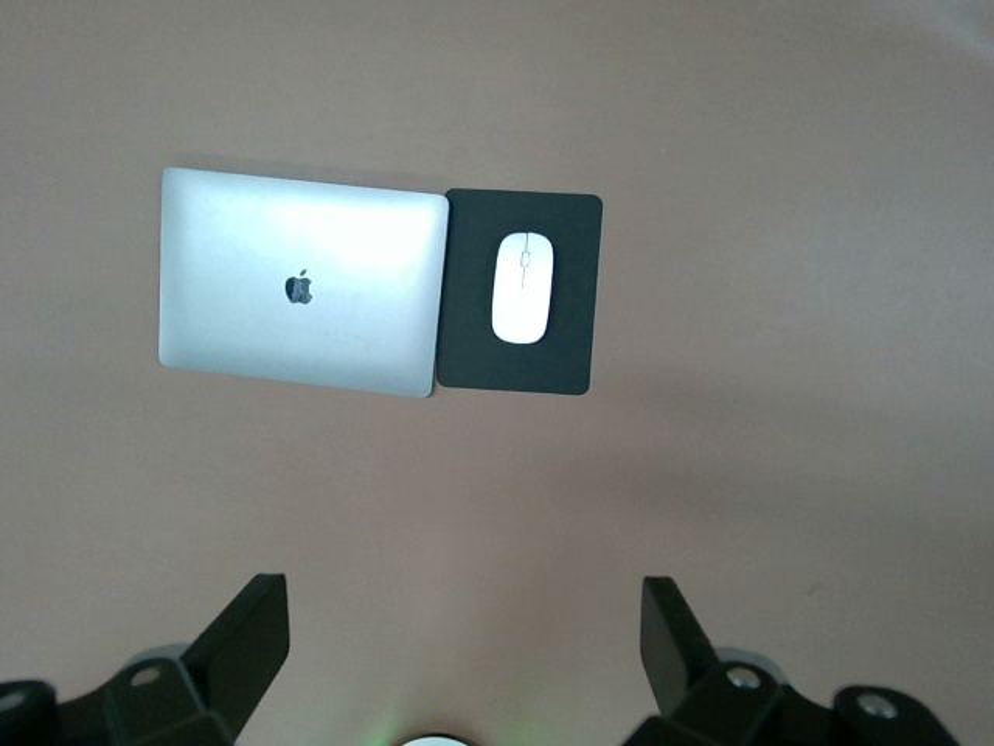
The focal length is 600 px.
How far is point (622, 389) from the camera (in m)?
0.646
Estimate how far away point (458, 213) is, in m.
0.623
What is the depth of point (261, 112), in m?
0.618
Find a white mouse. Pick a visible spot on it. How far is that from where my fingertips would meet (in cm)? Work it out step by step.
Where the fingertips would meet: pixel (464, 607), depth ≈ 16.4 cm
White mouse: pixel (522, 275), depth ≈ 62.4 cm
Forward = object depth - fingertip depth = 62.4 - 16.4 = 46.0 cm
Right of the fingertips ≈ 3.2 cm
Down from the fingertips ≈ -17.0 cm
Total distance = √(forward² + right² + down²) = √(46.0² + 3.2² + (-17.0)²) = 49.1 cm
